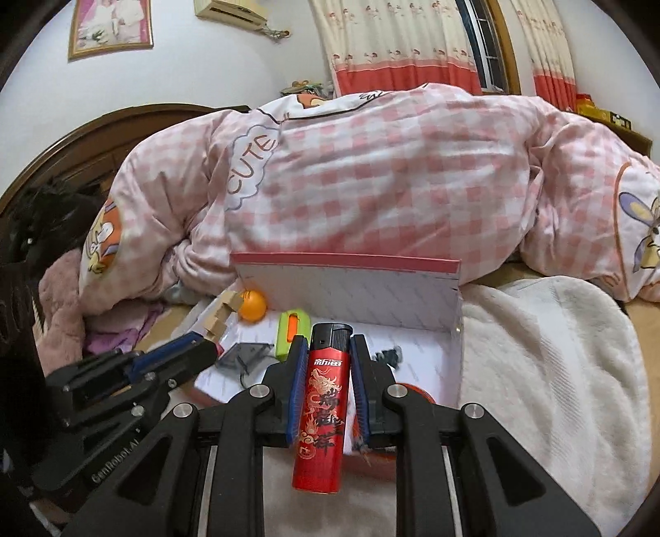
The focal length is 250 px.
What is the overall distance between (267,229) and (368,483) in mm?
278

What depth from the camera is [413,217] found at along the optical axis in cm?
23.9

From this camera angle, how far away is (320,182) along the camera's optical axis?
0.26 meters

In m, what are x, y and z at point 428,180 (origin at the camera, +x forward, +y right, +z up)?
(0.226, 0.097, 0.097)

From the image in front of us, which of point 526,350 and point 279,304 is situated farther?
point 279,304

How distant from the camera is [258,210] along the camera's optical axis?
29.8 centimetres

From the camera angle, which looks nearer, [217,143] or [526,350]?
[526,350]

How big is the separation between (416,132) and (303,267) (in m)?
0.19

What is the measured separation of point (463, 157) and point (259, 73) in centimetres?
230.0

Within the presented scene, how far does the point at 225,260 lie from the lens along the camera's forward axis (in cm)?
32.4

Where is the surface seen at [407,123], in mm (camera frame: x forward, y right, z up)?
(222, 81, 162)

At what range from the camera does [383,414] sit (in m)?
0.07

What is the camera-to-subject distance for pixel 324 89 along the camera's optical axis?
1.97 metres

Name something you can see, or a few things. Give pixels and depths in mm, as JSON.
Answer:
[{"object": "red lighter", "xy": [323, 408], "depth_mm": 95}]

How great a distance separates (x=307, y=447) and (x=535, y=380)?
21.7cm

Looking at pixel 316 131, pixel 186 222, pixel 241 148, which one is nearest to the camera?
pixel 316 131

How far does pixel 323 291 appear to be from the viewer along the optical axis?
0.29 metres

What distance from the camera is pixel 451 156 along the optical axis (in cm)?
21.5
